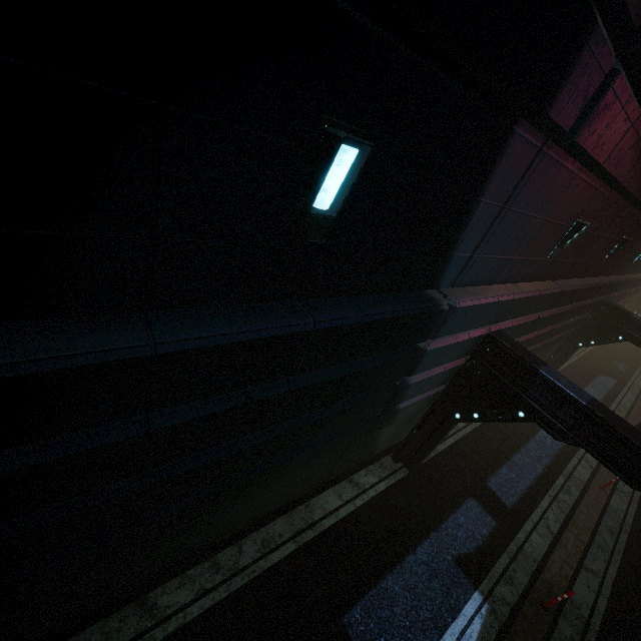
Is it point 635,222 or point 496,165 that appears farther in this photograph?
point 635,222

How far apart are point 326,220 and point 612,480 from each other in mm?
15190

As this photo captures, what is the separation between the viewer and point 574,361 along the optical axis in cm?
2092

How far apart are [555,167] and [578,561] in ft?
35.4

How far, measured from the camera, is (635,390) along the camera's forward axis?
2048 cm

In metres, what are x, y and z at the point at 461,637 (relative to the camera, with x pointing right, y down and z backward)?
(2.91, 6.56, -6.63)

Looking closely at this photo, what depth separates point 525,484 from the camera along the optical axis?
35.1 feet

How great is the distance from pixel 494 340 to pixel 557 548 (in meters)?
6.98

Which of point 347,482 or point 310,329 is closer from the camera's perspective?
point 310,329

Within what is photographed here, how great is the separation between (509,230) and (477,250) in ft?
2.32

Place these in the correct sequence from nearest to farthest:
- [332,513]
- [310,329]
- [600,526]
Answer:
1. [310,329]
2. [332,513]
3. [600,526]

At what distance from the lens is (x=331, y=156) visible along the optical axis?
220 cm

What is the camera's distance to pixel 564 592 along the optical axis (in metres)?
8.13

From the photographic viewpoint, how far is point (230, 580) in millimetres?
6121

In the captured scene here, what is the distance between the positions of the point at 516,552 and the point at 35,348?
37.3 feet

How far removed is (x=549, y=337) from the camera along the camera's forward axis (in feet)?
41.8

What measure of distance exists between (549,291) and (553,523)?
7.25 meters

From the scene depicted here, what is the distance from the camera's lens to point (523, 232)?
5.30 meters

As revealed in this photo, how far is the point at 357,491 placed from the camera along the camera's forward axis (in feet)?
27.8

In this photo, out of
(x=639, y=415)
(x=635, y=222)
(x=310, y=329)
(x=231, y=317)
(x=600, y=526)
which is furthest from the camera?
(x=639, y=415)

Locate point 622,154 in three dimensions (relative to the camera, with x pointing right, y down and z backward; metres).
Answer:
(4.73, -2.59, -5.02)

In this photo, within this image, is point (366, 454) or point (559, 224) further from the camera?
point (366, 454)

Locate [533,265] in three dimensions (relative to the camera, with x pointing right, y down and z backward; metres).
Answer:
(4.44, -1.14, -6.68)
